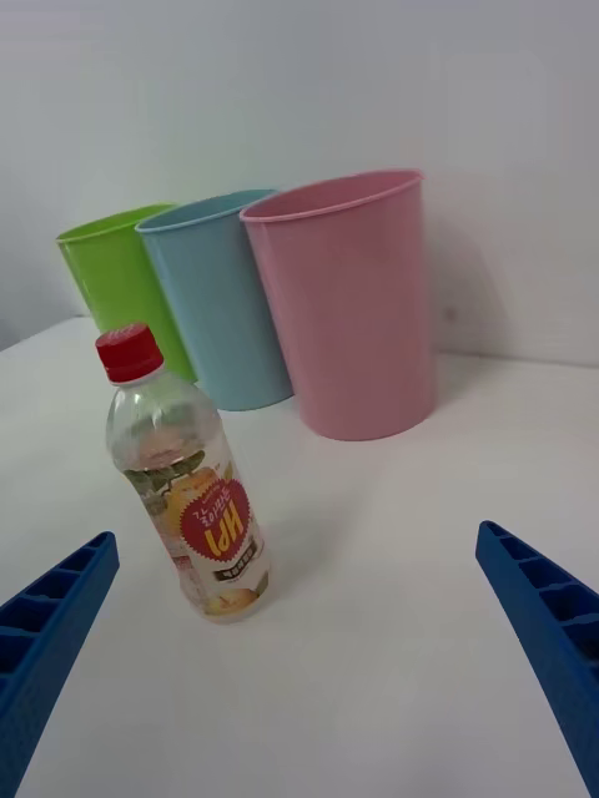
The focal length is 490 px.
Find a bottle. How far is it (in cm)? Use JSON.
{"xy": [187, 493], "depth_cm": 28.3}
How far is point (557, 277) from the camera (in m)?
0.478
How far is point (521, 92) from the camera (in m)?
0.415
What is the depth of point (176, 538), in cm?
30.0
